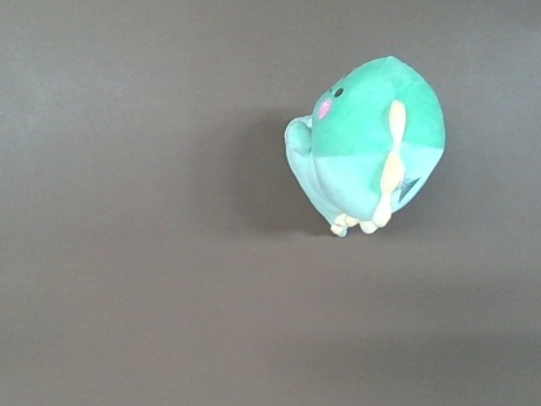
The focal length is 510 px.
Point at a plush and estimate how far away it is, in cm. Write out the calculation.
Pixel: (367, 147)
Endpoints: (323, 93), (414, 195)
Apparent size = sqrt((414 - 323)**2 + (195 - 93)**2) = 137 px
Actual size ~ 10.9 cm
Distance = focal length * actual size / apparent size = 510 * 10.9 / 137 = 40.6 cm
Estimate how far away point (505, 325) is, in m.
0.570
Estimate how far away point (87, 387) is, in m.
0.612
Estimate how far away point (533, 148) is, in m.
0.538
